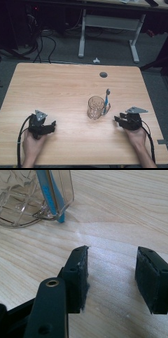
the depth at the blue toothbrush at 51,199?
roughly 11.2 centimeters
the depth at pixel 45,232?
roughly 14.2 centimeters
the depth at pixel 56,219?
roughly 14.2 centimeters
